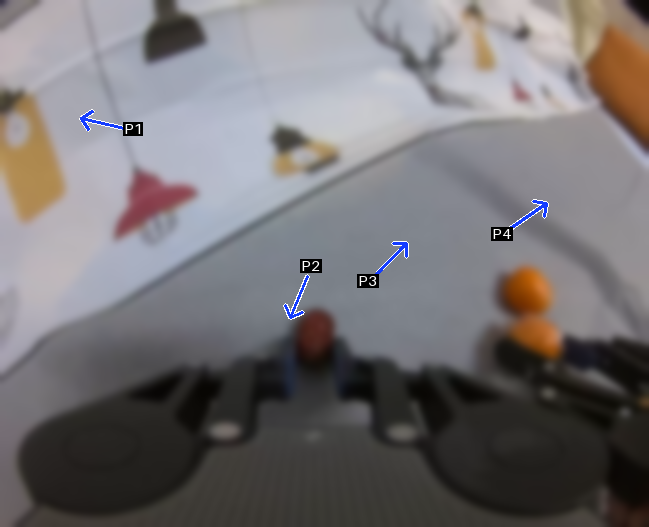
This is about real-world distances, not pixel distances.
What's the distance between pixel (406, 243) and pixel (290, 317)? Around 0.096 m.
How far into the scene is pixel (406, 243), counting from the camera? Around 0.207 m.
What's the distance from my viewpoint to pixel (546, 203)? Around 0.229 m.
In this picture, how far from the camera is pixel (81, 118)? Around 0.174 m.
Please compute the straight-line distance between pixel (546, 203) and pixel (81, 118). Around 0.436 m.
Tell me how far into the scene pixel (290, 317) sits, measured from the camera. Around 0.178 m.
